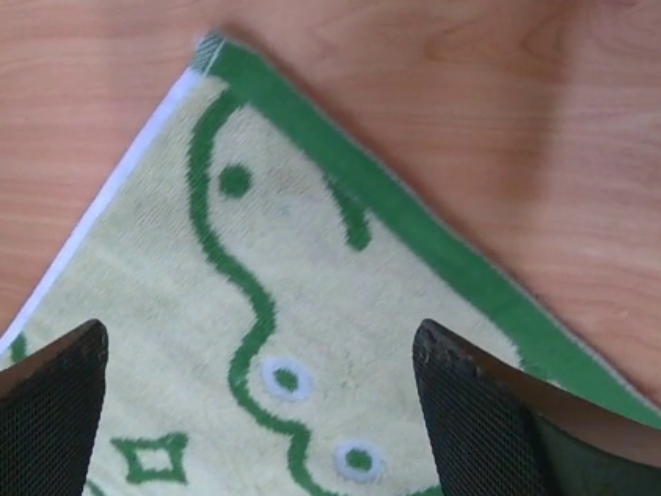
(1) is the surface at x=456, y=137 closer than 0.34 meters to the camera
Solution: yes
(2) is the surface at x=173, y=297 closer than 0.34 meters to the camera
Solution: yes
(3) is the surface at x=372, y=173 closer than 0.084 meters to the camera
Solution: no
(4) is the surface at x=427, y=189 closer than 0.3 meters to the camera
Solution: yes
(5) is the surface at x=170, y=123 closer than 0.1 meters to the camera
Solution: no
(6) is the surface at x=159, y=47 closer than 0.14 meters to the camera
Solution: no
